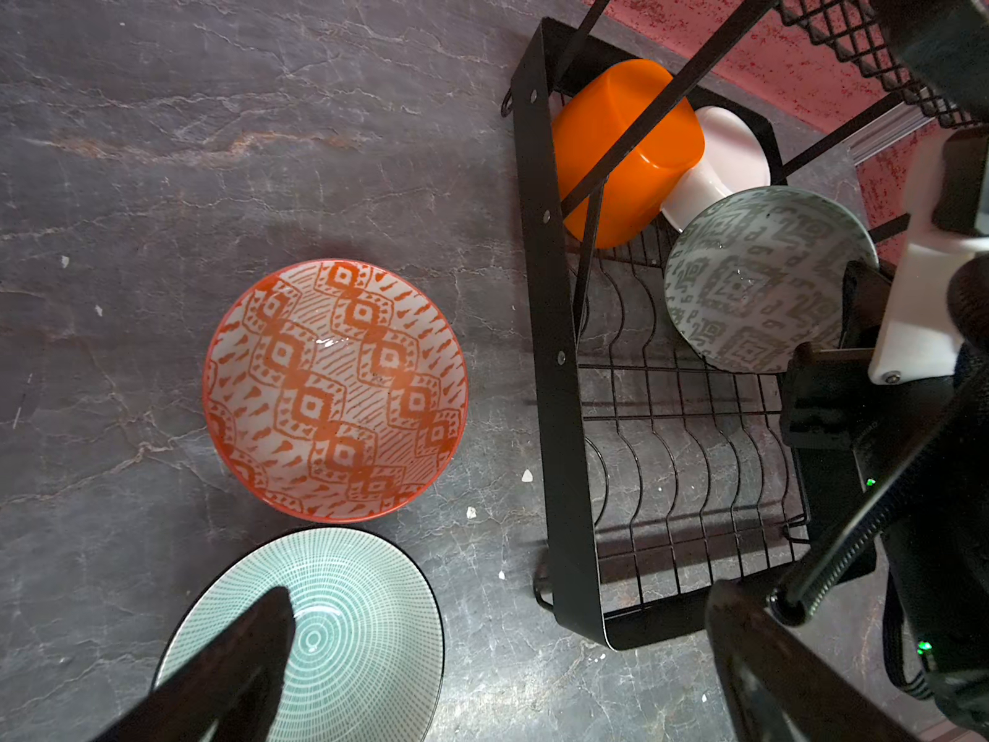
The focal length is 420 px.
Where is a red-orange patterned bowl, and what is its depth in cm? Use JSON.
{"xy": [335, 388], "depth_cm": 23.7}
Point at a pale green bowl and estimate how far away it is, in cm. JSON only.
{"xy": [355, 629], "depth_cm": 22.5}
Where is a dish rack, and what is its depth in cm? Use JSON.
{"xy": [554, 321], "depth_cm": 27.9}
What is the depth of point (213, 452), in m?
0.23
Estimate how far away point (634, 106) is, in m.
0.28
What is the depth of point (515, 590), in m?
0.28
